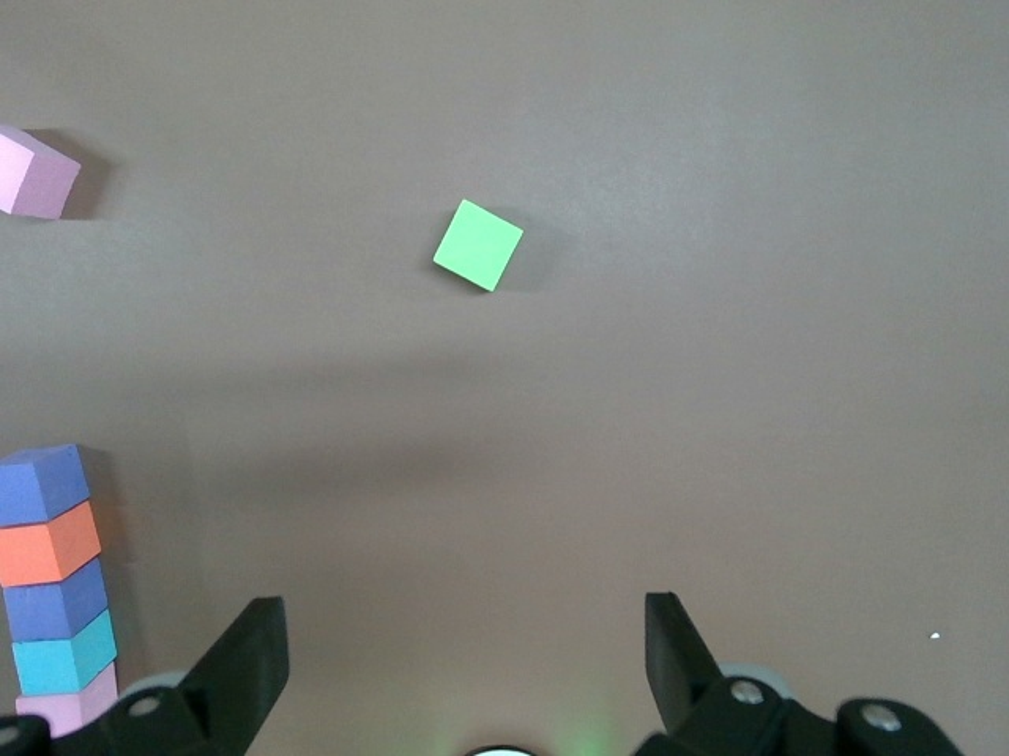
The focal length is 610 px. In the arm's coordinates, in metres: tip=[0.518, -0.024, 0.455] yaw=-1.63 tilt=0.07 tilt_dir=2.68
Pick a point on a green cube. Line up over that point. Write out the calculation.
Green cube: at (478, 246)
Spot straight below the gripper: (504, 359)
Error right in the picture ≈ -0.020 m
Error up in the picture ≈ 0.109 m
Picture right, in the arm's axes = (cos(yaw), sin(yaw)) = (cos(-1.63), sin(-1.63)) = (-0.059, -0.998)
Picture up, in the arm's axes = (-sin(yaw), cos(yaw)) = (0.998, -0.059)
Move = error right × picture right + error up × picture up = -0.020 × (-0.059, -0.998) + 0.109 × (0.998, -0.059) = (0.110, 0.014) m
Target = tip + move = (0.518, -0.024) + (0.110, 0.014) = (0.628, -0.010) m
Distance to move = √(0.110² + 0.014²) = 0.111 m
Lined up before moving (within 0.02 m)? 0.111 ≥ 0.02, so no
